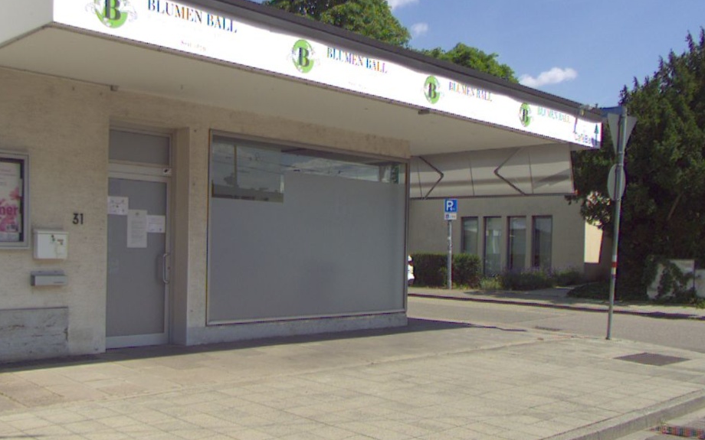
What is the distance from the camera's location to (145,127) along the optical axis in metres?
9.33

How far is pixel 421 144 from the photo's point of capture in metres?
14.2

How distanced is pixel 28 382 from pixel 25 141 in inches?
105

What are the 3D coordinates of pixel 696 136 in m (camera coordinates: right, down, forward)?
(8.47, -1.96, 20.79)

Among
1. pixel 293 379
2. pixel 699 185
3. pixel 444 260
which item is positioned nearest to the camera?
pixel 293 379

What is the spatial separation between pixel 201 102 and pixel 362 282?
13.3 feet

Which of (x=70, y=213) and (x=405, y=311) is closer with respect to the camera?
(x=70, y=213)

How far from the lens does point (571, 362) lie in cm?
989

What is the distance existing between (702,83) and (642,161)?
2.39 meters

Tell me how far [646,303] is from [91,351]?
1592cm

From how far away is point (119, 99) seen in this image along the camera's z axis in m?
8.74

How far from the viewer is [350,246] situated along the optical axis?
471 inches

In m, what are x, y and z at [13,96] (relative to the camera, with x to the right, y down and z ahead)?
(-3.61, -1.28, 7.75)

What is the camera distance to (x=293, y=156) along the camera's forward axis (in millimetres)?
14460

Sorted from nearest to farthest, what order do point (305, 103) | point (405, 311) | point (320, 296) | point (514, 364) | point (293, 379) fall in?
point (293, 379)
point (514, 364)
point (305, 103)
point (320, 296)
point (405, 311)

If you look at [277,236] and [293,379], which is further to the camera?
[277,236]

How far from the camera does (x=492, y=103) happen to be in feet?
35.3

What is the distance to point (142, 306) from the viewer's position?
9.28 m

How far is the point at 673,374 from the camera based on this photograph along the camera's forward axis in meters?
9.44

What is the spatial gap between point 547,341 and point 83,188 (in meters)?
7.13

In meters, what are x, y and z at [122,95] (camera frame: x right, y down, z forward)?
(-2.72, -1.43, 8.81)

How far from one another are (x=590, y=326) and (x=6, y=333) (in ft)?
35.7
